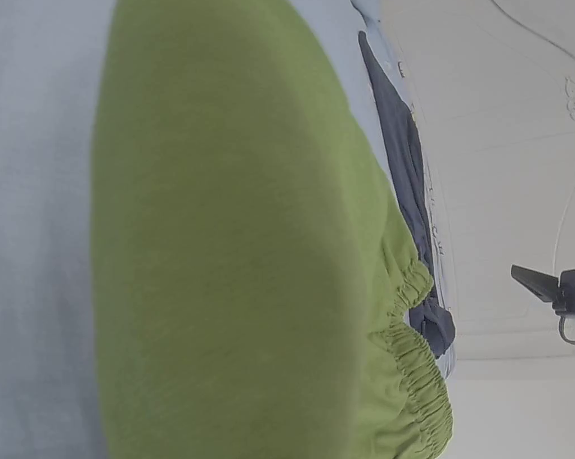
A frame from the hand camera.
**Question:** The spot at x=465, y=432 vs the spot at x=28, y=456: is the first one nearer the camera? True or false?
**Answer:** false

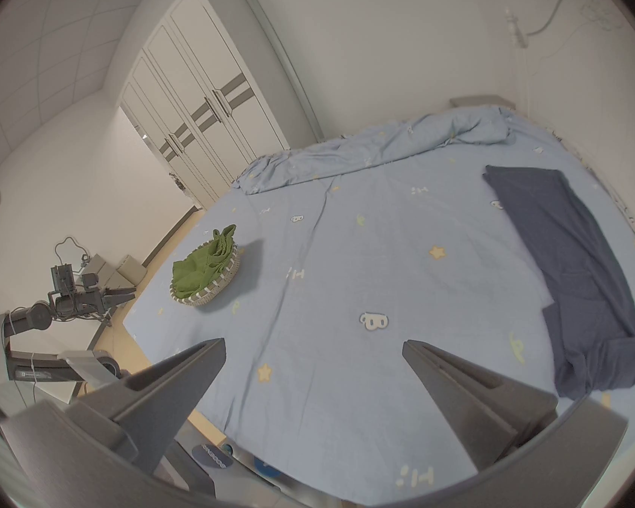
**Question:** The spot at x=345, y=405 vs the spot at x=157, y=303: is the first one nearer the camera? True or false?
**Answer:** true

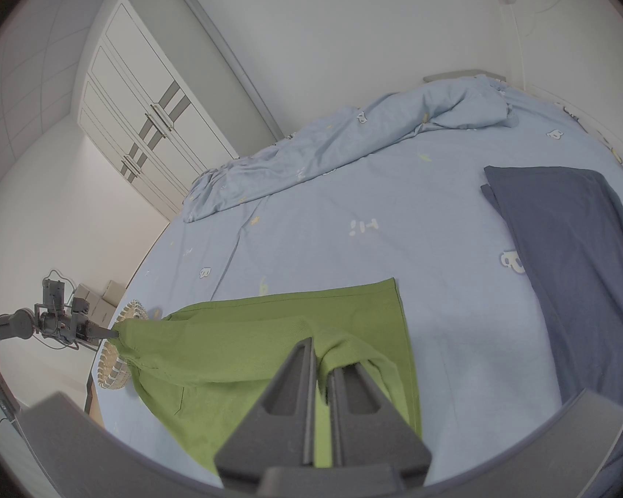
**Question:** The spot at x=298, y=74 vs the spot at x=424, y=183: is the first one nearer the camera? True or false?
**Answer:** false

